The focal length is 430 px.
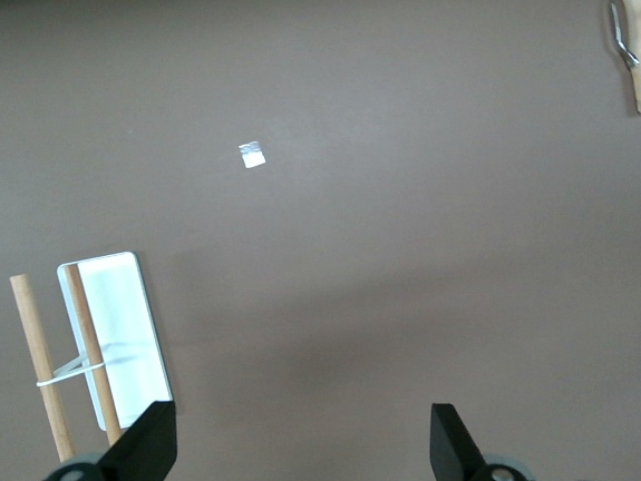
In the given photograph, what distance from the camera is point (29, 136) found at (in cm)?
57.9

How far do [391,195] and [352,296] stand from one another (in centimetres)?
14.6

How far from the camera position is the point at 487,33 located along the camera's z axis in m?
0.56

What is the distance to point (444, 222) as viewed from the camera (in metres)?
0.58

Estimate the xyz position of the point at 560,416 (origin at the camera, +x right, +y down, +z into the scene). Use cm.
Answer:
(34.0, 25.1, 59.3)

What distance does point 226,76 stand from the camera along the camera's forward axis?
0.57 metres

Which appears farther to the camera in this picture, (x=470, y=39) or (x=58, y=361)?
(x=58, y=361)

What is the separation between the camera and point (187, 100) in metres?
0.57

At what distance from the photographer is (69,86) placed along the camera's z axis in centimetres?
57.3

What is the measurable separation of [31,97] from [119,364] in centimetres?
37.4

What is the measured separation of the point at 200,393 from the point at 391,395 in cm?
26.7

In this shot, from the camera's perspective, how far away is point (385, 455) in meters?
0.60

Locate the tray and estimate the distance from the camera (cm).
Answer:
(118, 332), 59.4 cm

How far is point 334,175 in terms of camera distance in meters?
0.57

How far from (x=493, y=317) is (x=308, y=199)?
0.986 ft

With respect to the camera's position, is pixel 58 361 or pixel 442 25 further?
pixel 58 361

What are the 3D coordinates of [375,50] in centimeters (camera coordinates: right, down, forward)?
(7.1, -24.6, 56.1)

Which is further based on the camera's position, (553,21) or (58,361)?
(58,361)
